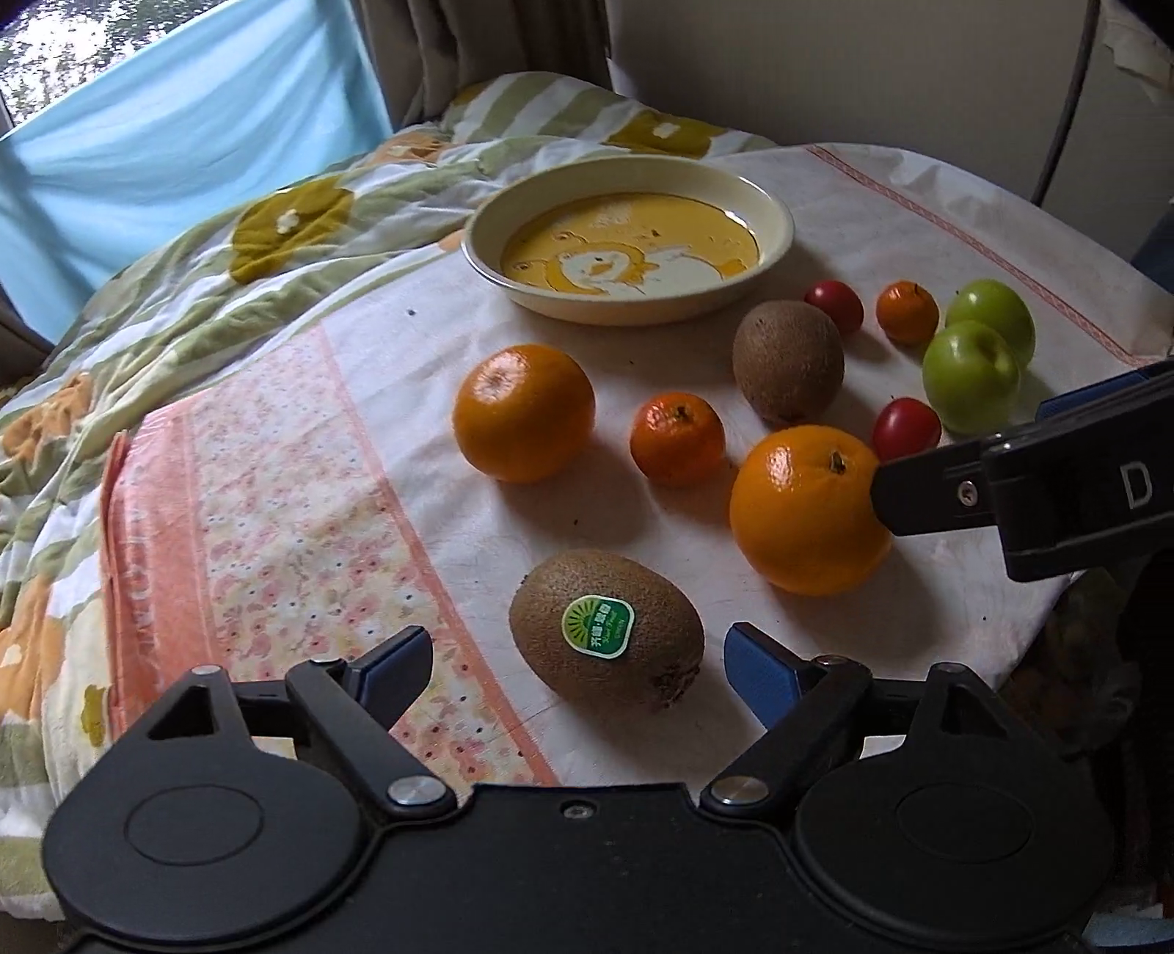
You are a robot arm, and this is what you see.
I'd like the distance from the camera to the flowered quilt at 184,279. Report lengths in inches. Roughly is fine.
30 inches

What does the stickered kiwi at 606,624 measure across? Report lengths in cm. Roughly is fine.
6 centimetres

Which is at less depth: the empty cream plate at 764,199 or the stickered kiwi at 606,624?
The stickered kiwi

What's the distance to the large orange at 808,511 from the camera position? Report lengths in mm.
162 millimetres

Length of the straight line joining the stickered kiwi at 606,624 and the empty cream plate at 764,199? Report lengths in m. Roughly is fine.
0.30 metres

